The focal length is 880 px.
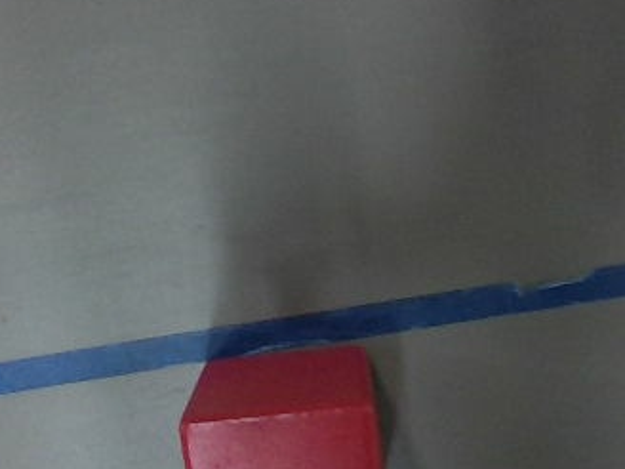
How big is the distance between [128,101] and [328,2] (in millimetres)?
61

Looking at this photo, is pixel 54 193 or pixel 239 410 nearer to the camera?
pixel 239 410

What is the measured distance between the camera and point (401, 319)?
0.843ft

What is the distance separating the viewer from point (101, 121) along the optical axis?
250 mm

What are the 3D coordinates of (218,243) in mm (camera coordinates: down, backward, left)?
(3, -255, 27)

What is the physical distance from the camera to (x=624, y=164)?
248 millimetres

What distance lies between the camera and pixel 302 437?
21.4cm

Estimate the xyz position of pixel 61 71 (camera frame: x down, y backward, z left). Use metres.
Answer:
(-0.045, -0.248, 0.069)

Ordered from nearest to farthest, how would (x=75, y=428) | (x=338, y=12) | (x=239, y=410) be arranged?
1. (x=239, y=410)
2. (x=338, y=12)
3. (x=75, y=428)

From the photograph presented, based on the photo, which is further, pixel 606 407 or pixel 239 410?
pixel 606 407

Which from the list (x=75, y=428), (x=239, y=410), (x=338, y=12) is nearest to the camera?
(x=239, y=410)

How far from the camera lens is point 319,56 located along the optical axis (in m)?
0.245

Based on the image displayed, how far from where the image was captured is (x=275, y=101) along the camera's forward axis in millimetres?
248

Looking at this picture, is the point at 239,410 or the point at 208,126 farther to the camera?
the point at 208,126

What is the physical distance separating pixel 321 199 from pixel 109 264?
0.064m

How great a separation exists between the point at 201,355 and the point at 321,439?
2.38 inches

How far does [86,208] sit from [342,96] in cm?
7.9

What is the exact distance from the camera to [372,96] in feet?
0.809

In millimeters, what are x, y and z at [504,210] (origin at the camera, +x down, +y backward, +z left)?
(-7, -251, -54)

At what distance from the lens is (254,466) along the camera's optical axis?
0.707 ft

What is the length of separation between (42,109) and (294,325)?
0.094m

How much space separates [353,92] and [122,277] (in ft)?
0.278

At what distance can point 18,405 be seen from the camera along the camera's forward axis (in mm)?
265
